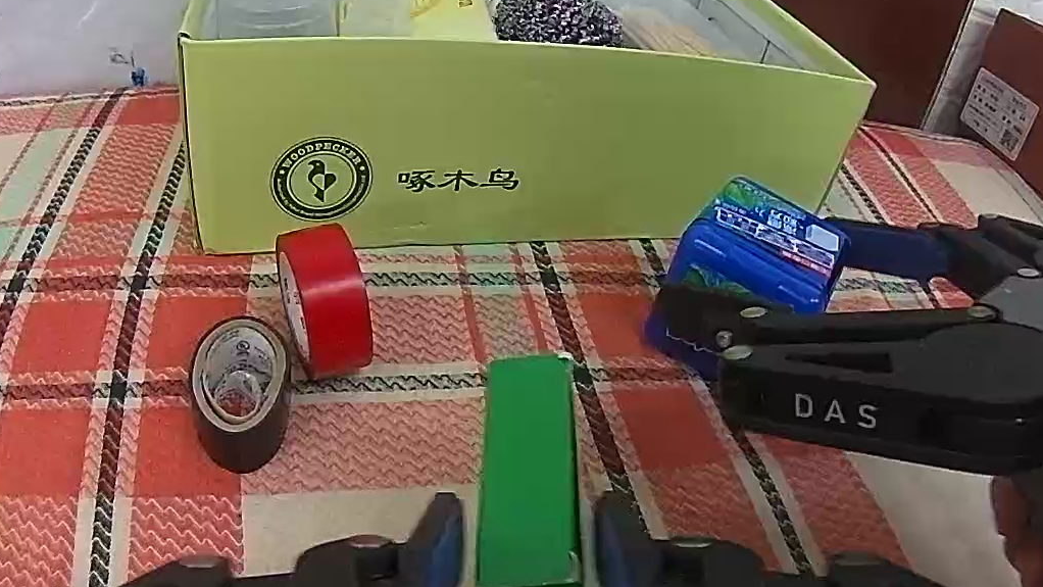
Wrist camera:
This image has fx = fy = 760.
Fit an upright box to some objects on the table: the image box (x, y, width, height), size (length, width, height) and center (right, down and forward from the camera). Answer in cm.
1. black tape roll: [190, 316, 100, 158], [4.6, 2.9, 1.8], [-8.3, 3.1, 21.3] cm
2. red tape roll: [277, 224, 97, 155], [3.4, 2.1, 4.4], [-6.1, 0.7, 22.6] cm

